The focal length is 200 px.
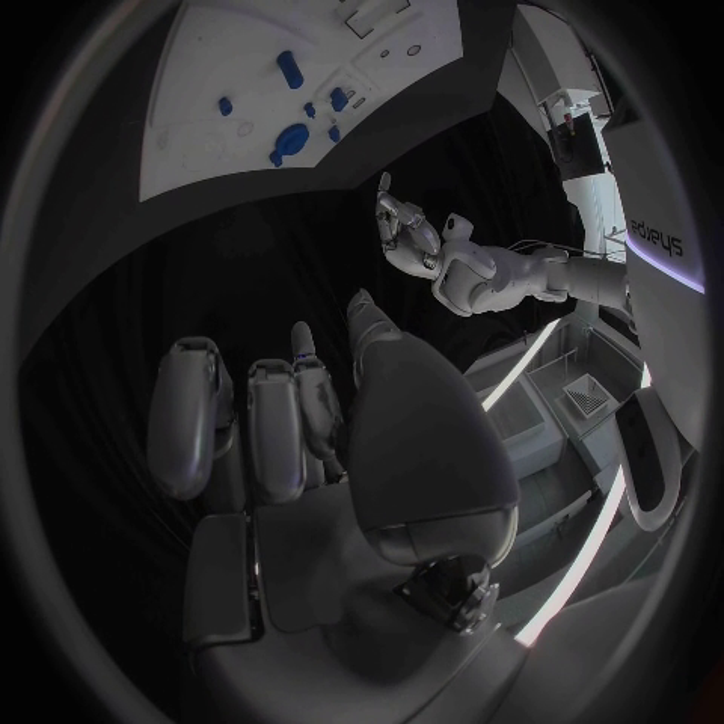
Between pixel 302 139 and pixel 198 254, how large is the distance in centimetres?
27.5

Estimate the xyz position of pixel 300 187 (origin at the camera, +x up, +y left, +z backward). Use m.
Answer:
(0.393, 0.158, -0.480)

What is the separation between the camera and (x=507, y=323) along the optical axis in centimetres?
113.2

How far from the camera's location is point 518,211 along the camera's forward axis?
2.999 ft

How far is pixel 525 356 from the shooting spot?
1.54 m

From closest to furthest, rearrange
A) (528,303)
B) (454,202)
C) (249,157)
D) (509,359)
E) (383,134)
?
(249,157)
(383,134)
(454,202)
(528,303)
(509,359)

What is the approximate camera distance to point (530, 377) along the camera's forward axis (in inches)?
78.34

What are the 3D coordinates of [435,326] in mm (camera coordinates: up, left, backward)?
(164, -455, -1128)

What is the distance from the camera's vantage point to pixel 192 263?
1.042 feet

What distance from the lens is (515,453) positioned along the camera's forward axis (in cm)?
162.1

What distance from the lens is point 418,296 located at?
1050 mm

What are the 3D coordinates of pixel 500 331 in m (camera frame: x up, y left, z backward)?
(0.164, -0.958, -1.160)

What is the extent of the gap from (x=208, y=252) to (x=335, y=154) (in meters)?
0.35

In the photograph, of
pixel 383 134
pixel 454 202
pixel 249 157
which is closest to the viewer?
pixel 249 157

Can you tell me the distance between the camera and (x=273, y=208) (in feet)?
1.48

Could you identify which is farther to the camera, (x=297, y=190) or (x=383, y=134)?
(x=297, y=190)

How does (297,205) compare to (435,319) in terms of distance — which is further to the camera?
(435,319)

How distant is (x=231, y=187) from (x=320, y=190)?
364mm

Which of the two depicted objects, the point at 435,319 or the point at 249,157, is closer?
the point at 249,157

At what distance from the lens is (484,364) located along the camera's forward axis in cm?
250.7

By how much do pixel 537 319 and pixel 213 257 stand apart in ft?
5.86

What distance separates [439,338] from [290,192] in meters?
1.01

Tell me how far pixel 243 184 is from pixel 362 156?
371mm
